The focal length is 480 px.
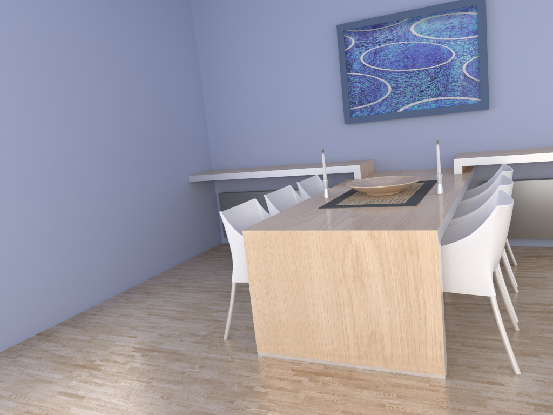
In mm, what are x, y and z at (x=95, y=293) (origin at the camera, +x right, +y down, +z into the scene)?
(-1448, 684, 3827)

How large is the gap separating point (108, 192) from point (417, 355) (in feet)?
9.18

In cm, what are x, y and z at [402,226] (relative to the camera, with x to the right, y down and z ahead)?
(60, 9, 227)

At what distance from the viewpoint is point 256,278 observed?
2.59 meters

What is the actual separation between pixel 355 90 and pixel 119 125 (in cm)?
213

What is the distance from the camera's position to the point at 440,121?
13.9 ft

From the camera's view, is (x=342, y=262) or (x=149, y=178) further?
(x=149, y=178)

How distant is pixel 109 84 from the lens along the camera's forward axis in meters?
4.01

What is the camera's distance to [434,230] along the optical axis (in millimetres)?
2127

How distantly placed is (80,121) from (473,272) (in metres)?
3.03

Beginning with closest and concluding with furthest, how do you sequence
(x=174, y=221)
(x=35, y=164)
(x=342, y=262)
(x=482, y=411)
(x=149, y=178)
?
1. (x=482, y=411)
2. (x=342, y=262)
3. (x=35, y=164)
4. (x=149, y=178)
5. (x=174, y=221)

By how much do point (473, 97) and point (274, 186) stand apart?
2096 mm

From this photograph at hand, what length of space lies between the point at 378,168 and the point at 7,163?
308 centimetres

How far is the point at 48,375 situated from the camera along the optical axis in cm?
272

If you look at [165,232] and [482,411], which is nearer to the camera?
[482,411]

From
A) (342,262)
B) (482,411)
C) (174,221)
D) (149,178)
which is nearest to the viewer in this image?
(482,411)

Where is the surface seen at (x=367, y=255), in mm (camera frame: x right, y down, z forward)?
(435, 228, 2288)

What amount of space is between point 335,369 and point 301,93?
3013 millimetres

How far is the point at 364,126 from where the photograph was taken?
4.53 meters

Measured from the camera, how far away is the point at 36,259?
3.36 metres

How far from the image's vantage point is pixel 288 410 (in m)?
2.13

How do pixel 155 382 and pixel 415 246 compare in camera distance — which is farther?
pixel 155 382

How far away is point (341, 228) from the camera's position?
2.36 meters
